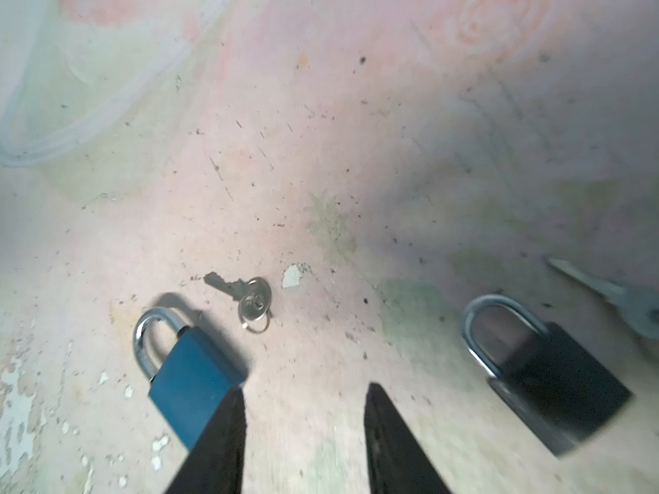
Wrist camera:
Input: Can you measure the silver shackle at (494, 300) to the padlock at (555, 386)?
Output: 1.3 inches
Input: width of the padlock at (555, 386)?
Output: 1.2 inches
